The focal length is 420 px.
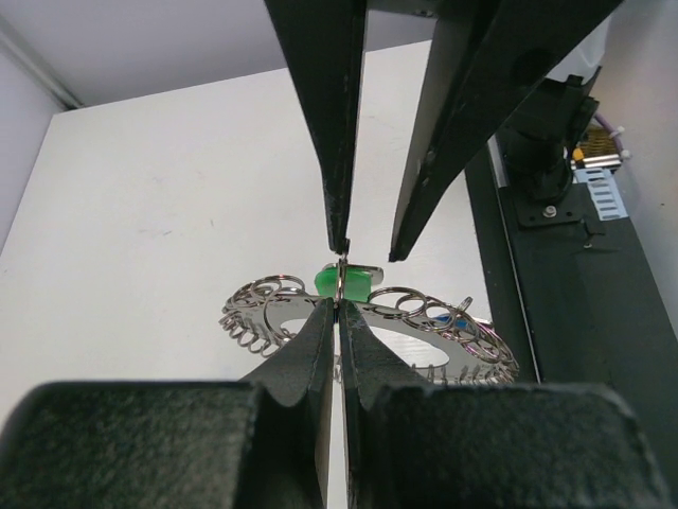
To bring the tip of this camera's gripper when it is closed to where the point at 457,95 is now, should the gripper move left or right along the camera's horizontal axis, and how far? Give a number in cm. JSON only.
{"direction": "right", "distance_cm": 2.9}

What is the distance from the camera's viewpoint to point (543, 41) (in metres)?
0.08

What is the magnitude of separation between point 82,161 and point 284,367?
0.77 meters

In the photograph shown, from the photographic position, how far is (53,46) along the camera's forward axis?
717 millimetres

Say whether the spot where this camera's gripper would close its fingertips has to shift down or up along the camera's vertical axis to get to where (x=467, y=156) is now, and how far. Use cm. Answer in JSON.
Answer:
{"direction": "up", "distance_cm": 4.5}

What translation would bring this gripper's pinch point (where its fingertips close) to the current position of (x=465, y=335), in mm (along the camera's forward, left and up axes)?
(34, -57, -16)

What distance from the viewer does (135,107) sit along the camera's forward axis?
0.73 m

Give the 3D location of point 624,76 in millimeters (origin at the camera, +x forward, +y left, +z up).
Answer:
(546, -377, 244)

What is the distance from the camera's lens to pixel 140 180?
2.118 feet

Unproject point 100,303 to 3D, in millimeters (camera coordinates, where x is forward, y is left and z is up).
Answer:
(560, 327, -58)

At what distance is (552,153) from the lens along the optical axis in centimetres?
46.3

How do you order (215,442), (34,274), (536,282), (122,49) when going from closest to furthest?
(215,442), (536,282), (34,274), (122,49)

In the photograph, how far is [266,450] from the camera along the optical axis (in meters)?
0.04

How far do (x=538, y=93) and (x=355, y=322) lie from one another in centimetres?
37.3

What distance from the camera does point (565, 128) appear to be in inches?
15.91

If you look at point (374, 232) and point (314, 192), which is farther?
point (314, 192)

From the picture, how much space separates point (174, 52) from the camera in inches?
28.73

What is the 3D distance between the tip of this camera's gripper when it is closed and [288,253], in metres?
0.39

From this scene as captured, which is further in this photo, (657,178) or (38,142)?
(38,142)

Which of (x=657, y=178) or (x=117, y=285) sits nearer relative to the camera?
(x=657, y=178)

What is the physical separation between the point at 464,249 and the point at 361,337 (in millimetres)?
409

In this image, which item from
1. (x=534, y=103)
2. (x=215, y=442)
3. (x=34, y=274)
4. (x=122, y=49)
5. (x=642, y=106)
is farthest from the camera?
(x=122, y=49)

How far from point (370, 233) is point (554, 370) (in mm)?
253

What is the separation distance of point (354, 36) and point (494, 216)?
0.46m

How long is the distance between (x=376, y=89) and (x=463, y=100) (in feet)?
1.88

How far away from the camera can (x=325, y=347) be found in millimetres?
102

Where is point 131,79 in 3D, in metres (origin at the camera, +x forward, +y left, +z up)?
(0.777, 0.395, 0.343)
